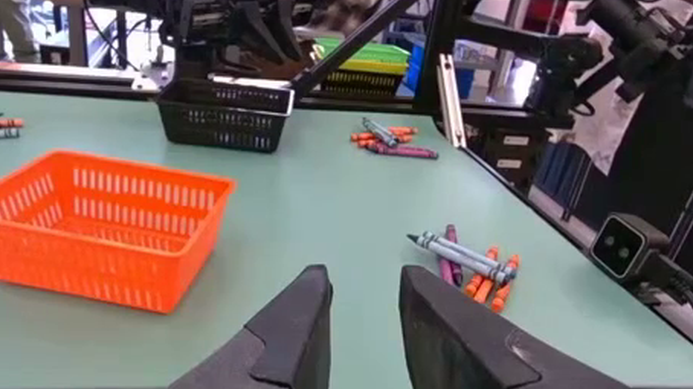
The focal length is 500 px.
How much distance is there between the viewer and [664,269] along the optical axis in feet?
1.269

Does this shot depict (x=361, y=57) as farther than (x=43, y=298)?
Yes

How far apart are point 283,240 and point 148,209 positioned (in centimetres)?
10.9

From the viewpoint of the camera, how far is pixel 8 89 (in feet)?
2.171

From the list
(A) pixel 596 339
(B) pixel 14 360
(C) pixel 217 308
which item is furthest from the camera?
(A) pixel 596 339

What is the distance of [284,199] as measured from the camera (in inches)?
18.35

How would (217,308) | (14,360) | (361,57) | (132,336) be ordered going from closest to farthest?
(14,360) → (132,336) → (217,308) → (361,57)

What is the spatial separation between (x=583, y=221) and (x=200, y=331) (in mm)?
2347

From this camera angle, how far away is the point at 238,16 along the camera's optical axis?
56.1cm

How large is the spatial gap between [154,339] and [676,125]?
6.849 feet

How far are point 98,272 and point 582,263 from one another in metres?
0.400

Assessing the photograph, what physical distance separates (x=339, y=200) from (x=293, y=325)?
0.408m

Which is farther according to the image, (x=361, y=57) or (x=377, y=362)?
(x=361, y=57)

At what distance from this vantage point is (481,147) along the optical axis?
0.847 m

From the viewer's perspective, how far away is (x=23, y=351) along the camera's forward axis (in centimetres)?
24.9

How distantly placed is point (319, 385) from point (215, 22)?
57.3 cm

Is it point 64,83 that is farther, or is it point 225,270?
point 64,83

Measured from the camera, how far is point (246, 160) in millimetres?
533

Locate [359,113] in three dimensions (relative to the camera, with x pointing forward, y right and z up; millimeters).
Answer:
(775, 19, 125)

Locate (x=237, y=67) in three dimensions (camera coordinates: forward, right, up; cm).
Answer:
(69.2, -15.4, 17.8)

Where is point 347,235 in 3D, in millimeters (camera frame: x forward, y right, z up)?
(424, 0, -35)

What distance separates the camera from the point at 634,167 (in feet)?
6.699

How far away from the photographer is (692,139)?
1816 millimetres
